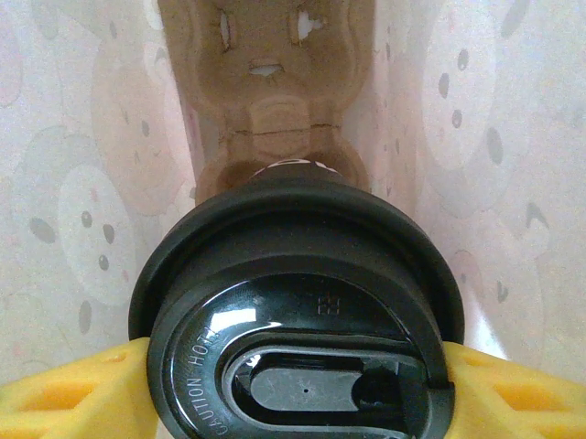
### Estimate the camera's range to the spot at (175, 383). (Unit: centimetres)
~7.7 cm

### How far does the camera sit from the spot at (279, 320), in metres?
~0.073 m

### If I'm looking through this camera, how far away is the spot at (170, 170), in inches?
~6.6 in

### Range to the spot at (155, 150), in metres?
~0.153 m

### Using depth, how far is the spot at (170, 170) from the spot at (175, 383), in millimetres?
~111 mm

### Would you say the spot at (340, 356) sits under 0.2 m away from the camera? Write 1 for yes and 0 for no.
1

